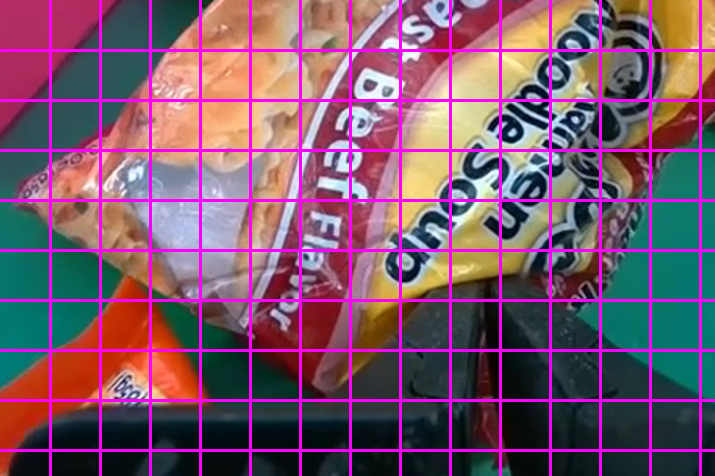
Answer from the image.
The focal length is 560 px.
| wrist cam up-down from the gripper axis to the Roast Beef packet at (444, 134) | 3 centimetres up |
